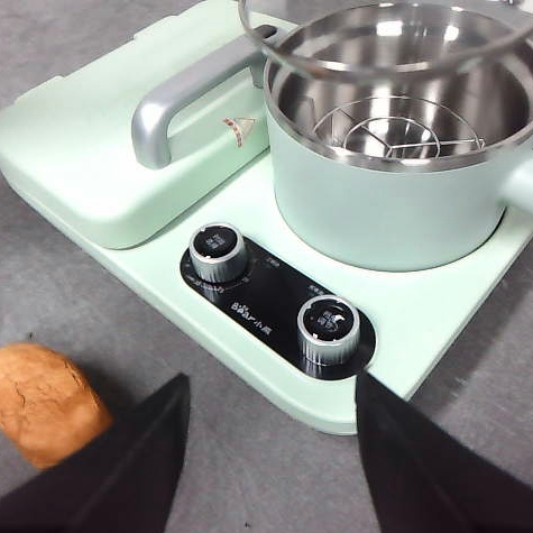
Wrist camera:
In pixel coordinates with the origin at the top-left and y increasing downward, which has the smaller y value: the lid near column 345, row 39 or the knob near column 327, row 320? the lid
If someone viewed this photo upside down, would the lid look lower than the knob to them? yes
